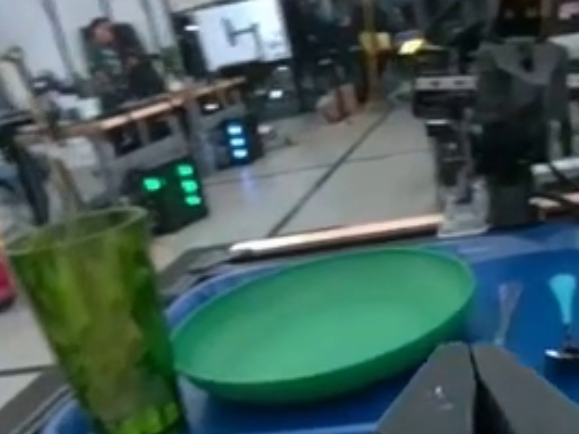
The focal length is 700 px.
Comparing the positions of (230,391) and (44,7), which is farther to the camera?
(44,7)

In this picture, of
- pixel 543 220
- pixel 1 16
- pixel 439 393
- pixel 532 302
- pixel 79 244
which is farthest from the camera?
pixel 1 16

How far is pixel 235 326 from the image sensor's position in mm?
633

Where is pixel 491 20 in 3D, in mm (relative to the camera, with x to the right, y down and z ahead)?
(174, -169, 593)

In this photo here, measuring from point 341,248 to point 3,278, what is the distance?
3.737 metres

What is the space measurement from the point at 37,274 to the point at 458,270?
31.9 cm

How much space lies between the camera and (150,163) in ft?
16.869

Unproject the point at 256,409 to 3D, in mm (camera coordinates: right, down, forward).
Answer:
(-22, 140, 515)

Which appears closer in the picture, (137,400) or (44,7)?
(137,400)

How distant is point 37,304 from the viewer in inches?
18.65

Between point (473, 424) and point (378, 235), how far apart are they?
2.464 ft

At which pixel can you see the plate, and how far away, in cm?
(326,320), 63.0 cm

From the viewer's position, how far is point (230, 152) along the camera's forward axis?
5.908 metres

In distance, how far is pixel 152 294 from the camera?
499 mm

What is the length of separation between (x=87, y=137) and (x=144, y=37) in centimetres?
111.5

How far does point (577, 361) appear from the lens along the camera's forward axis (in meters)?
0.448

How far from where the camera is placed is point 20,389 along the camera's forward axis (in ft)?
9.828

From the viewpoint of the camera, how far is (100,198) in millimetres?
5216

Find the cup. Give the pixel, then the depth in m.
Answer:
[103,324], 0.475 m
